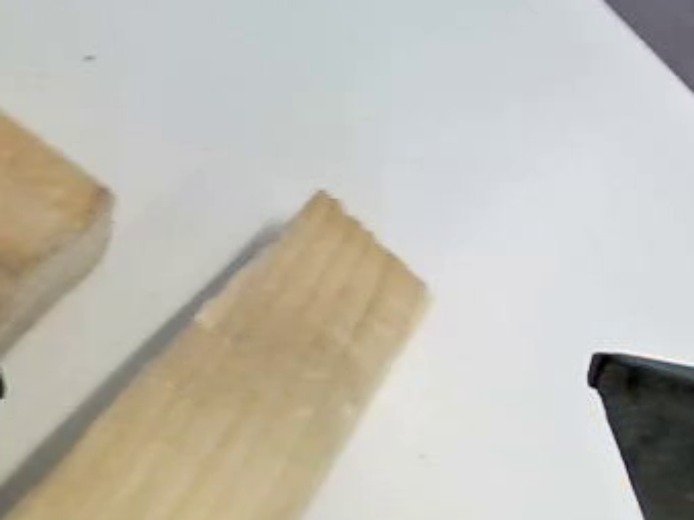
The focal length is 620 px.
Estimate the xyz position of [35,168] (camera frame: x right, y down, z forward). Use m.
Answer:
(-0.062, -0.018, 0.123)

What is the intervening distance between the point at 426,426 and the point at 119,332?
0.08 metres

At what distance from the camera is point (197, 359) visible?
12.1cm

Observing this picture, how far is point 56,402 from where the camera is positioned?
0.387 feet

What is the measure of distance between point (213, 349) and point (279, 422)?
20 millimetres

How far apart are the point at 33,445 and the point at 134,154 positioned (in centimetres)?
7.8

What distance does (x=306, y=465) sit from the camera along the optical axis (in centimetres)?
12.3

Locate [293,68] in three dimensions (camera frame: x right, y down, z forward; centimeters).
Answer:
(-1.8, -6.2, 20.6)

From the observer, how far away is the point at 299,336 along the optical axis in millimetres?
137

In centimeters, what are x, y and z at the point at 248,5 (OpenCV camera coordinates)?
(-3.3, -8.4, 20.9)

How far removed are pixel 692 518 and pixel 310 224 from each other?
0.10 metres

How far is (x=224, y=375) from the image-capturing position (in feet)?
0.40

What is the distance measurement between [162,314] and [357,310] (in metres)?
0.05

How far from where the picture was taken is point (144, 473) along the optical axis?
0.346 feet

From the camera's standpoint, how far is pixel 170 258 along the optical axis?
150 millimetres

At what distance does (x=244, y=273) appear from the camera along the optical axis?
13.7 centimetres

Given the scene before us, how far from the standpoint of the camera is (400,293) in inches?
6.21
